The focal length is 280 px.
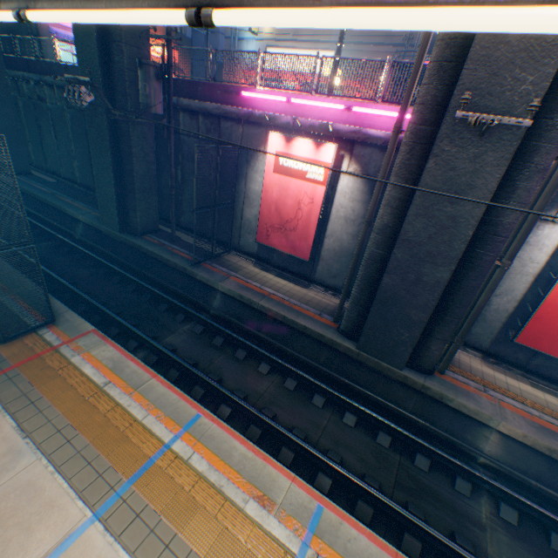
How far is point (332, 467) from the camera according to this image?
675 centimetres

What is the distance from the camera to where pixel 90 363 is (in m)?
7.05

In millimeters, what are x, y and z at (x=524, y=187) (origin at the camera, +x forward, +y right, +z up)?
(6051, 5323, 1995)

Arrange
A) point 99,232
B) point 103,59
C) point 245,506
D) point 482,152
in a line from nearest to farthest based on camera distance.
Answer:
point 245,506
point 482,152
point 103,59
point 99,232

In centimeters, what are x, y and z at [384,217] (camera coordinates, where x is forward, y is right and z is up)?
(772, 293, 170)

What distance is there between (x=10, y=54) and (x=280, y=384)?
31.1m

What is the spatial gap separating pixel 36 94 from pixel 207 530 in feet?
84.9

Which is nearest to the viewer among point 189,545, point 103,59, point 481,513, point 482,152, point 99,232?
point 189,545

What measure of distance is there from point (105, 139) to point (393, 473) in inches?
627

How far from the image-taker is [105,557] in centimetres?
411

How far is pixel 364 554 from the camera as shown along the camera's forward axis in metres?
4.64

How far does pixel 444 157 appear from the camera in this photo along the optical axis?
20.5 feet

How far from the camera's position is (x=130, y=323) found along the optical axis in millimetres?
10078

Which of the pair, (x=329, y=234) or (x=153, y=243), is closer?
(x=329, y=234)

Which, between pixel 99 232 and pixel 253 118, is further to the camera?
pixel 99 232

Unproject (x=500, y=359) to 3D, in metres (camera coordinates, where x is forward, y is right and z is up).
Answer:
(9.55, 7.60, -2.76)

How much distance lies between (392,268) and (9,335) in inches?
401

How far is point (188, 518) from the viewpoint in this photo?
4676mm

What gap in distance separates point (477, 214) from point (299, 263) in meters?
7.11

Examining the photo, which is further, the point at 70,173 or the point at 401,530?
the point at 70,173

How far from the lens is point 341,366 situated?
949 cm

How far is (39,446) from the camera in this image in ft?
17.2

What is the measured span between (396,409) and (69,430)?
27.6 ft
